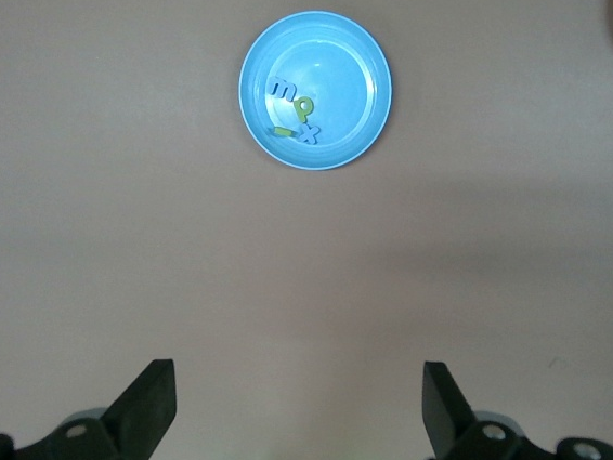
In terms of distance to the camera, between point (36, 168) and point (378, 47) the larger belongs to point (36, 168).
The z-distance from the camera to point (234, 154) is 59 cm.
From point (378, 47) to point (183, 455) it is 70 cm.
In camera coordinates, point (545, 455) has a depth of 10 cm.
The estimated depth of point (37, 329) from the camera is 67 cm.
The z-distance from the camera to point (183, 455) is 70 cm.
